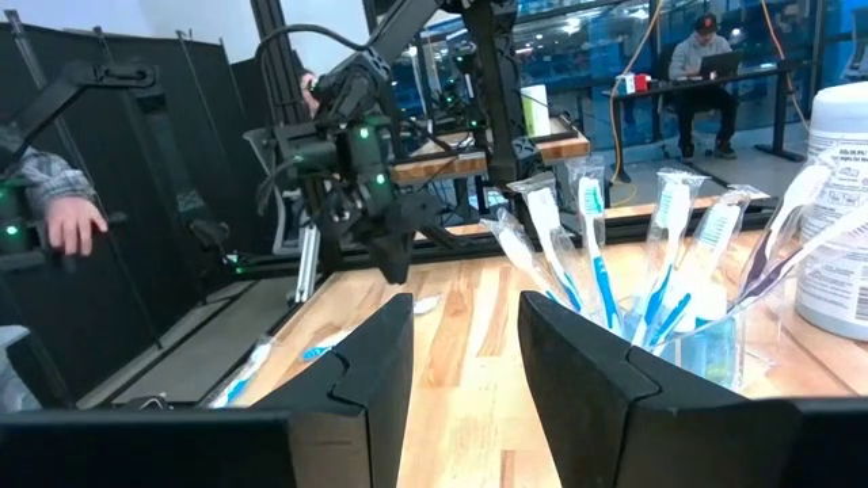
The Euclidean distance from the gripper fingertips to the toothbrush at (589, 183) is twenty-seven centimetres.
